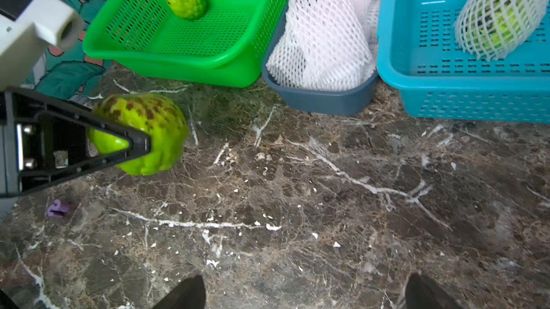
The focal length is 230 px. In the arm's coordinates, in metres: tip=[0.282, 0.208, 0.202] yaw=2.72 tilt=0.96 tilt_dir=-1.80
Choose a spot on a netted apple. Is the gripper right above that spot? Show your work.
Netted apple: pixel (500, 17)
Where the gripper would land: (345, 287)
Offset right in the picture ~ 0.195 m
Offset up in the picture ~ 0.250 m
Picture right, in the arm's axes = (cos(yaw), sin(yaw)) = (cos(2.72), sin(2.72)) = (-0.912, 0.409)
Picture up, in the arm's axes = (-sin(yaw), cos(yaw)) = (-0.409, -0.912)
Move = offset right * picture right + offset up * picture up = 0.195 * (-0.912, 0.409) + 0.250 * (-0.409, -0.912) = (-0.280, -0.148) m
Goal = tip + move = (0.282, 0.208) + (-0.280, -0.148) = (0.002, 0.060) m
Distance to move = sqrt((-0.280)**2 + (-0.148)**2) = 0.317 m
Lined up (within 0.02 m)? 0.317 >= 0.02, so no
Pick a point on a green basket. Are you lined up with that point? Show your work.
Green basket: pixel (173, 60)
Where the gripper would land: (345, 287)
Offset right in the picture ~ -0.211 m
Offset up in the picture ~ 0.265 m
Picture right, in the arm's axes = (cos(yaw), sin(yaw)) = (cos(2.72), sin(2.72)) = (-0.912, 0.409)
Picture up, in the arm's axes = (-sin(yaw), cos(yaw)) = (-0.409, -0.912)
Move = offset right * picture right + offset up * picture up = -0.211 * (-0.912, 0.409) + 0.265 * (-0.409, -0.912) = (0.084, -0.328) m
Goal = tip + move = (0.282, 0.208) + (0.084, -0.328) = (0.366, -0.120) m
Distance to move = sqrt(0.084**2 + (-0.328)**2) = 0.339 m
Lined up (within 0.02 m)? 0.339 >= 0.02, so no
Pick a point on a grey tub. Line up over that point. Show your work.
Grey tub: pixel (324, 103)
Where the gripper would land: (345, 287)
Offset right in the picture ~ -0.008 m
Offset up in the picture ~ 0.200 m
Picture right, in the arm's axes = (cos(yaw), sin(yaw)) = (cos(2.72), sin(2.72)) = (-0.912, 0.409)
Picture up, in the arm's axes = (-sin(yaw), cos(yaw)) = (-0.409, -0.912)
Move = offset right * picture right + offset up * picture up = -0.008 * (-0.912, 0.409) + 0.200 * (-0.409, -0.912) = (-0.075, -0.186) m
Goal = tip + move = (0.282, 0.208) + (-0.075, -0.186) = (0.207, 0.022) m
Distance to move = sqrt((-0.075)**2 + (-0.186)**2) = 0.201 m
Lined up to begin with (within 0.02 m)? 0.201 >= 0.02, so no
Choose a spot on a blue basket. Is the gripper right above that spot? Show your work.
Blue basket: pixel (510, 103)
Where the gripper would land: (345, 287)
Offset right in the picture ~ 0.180 m
Offset up in the picture ~ 0.154 m
Picture right, in the arm's axes = (cos(yaw), sin(yaw)) = (cos(2.72), sin(2.72)) = (-0.912, 0.409)
Picture up, in the arm's axes = (-sin(yaw), cos(yaw)) = (-0.409, -0.912)
Move = offset right * picture right + offset up * picture up = 0.180 * (-0.912, 0.409) + 0.154 * (-0.409, -0.912) = (-0.227, -0.067) m
Goal = tip + move = (0.282, 0.208) + (-0.227, -0.067) = (0.055, 0.141) m
Distance to move = sqrt((-0.227)**2 + (-0.067)**2) = 0.237 m
Lined up (within 0.02 m)? 0.237 >= 0.02, so no
